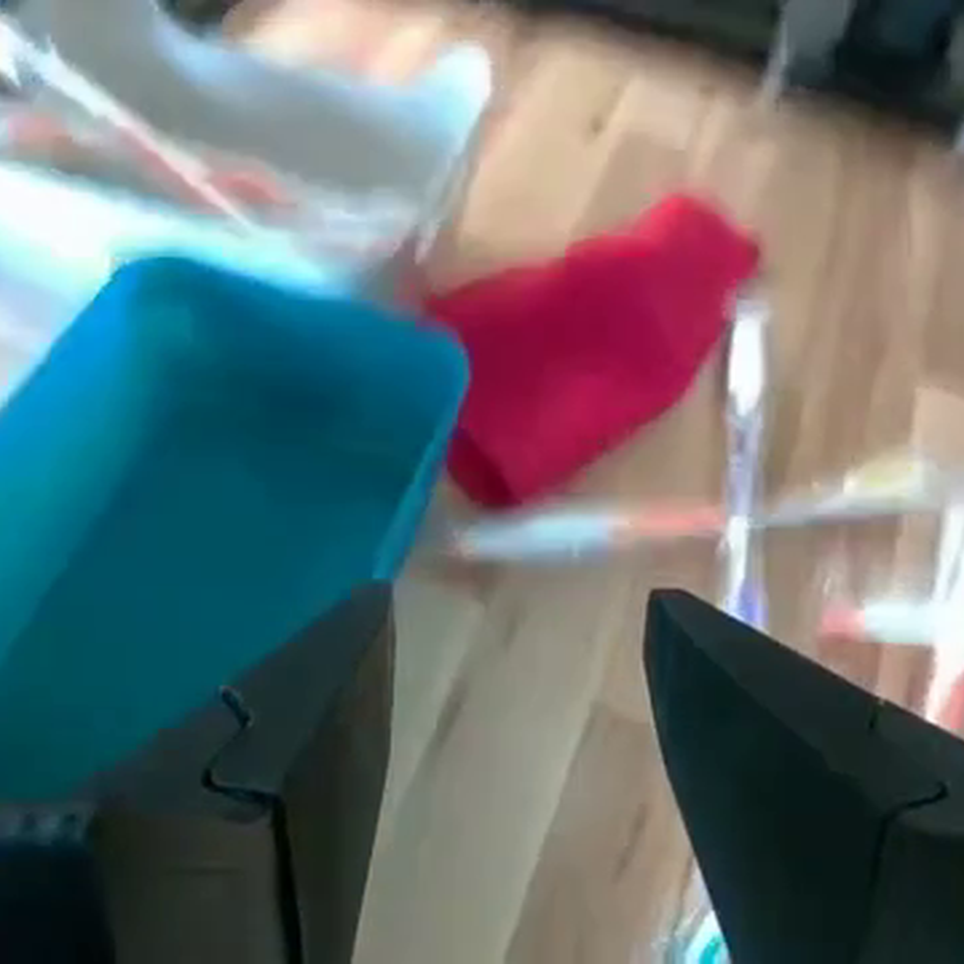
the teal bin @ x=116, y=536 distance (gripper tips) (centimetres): 23.6
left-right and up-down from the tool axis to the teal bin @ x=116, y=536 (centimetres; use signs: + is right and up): -12.7, -6.6
